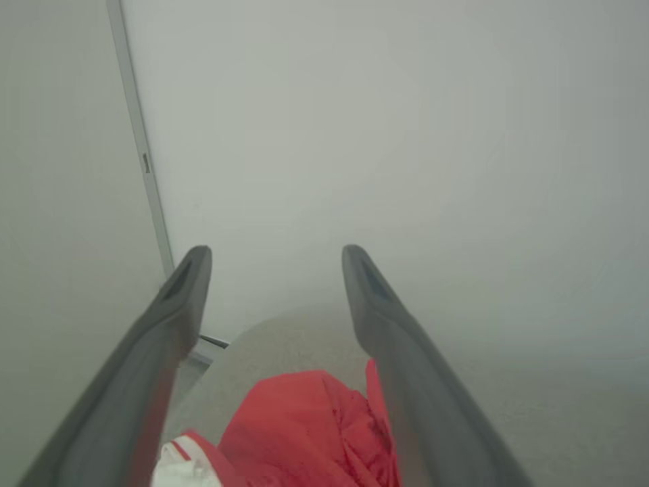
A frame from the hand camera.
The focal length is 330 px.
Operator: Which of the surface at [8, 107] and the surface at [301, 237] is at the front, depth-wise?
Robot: surface at [8, 107]
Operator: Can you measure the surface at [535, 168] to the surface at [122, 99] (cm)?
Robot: 65.5
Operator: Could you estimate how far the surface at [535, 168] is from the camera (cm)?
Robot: 44.2
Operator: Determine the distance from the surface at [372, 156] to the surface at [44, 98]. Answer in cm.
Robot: 48.9
